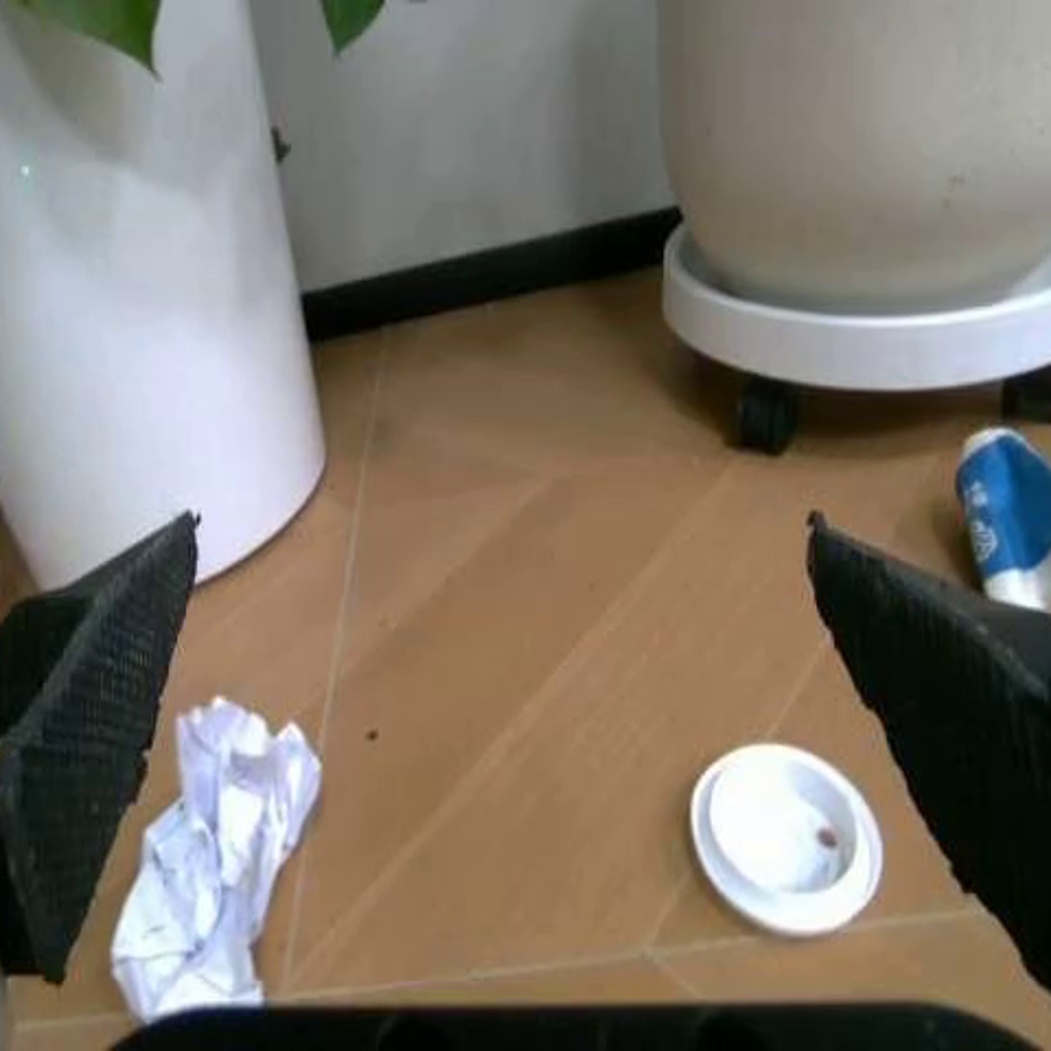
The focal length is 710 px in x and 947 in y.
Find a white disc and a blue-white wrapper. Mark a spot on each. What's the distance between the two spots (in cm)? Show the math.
White disc: pixel (787, 833), depth ≈ 39.4 cm
Blue-white wrapper: pixel (1038, 528), depth ≈ 47.5 cm
Offset in the image plane ≈ 24.9 cm
Depth offset = 47.5 - 39.4 = 8.1 cm
Total distance = √(offset in the image plane² + depth offset²) = √(24.9² + 8.1²) = 26.2 cm
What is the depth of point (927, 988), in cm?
33.6
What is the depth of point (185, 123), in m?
0.575
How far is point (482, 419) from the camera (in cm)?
82.7
